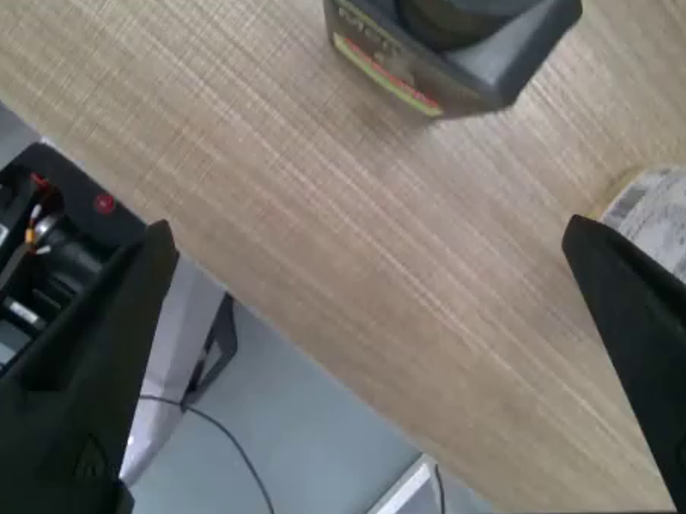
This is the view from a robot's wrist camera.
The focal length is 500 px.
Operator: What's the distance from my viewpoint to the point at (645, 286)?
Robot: 9.3 centimetres
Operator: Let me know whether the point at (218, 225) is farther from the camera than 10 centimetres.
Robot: yes
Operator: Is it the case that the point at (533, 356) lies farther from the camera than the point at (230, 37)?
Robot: yes
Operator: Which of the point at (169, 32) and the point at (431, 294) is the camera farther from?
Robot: the point at (431, 294)
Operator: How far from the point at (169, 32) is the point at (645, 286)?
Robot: 20.0 centimetres
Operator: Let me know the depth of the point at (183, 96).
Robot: 21.4 centimetres
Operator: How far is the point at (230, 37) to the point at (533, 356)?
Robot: 20.9 centimetres
